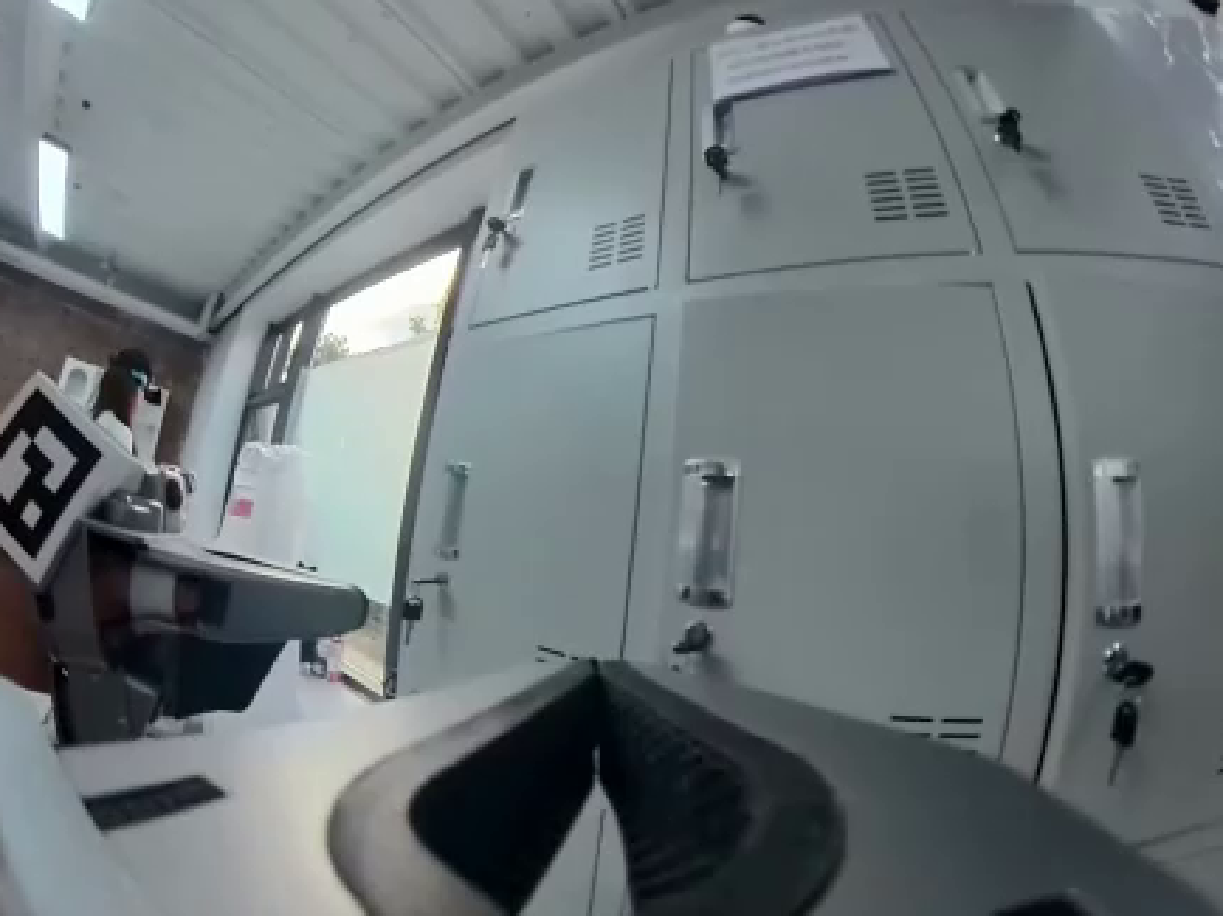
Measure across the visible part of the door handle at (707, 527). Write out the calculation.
Real span ~ 11.4 cm
Edge pixels: (703, 607), (711, 458)
Apparent span = sqrt((711 - 703)**2 + (607 - 458)**2) = 149 px
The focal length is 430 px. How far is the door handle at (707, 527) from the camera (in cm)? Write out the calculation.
Depth = focal length * real span / apparent span = 430 * 11.4 / 149 = 32.9 cm
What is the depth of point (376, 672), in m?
1.552
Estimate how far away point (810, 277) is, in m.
0.328
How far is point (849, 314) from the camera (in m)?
0.305
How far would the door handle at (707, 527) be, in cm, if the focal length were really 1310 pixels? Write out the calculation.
Depth = focal length * real span / apparent span = 1310 * 11.4 / 149 = 100.2 cm
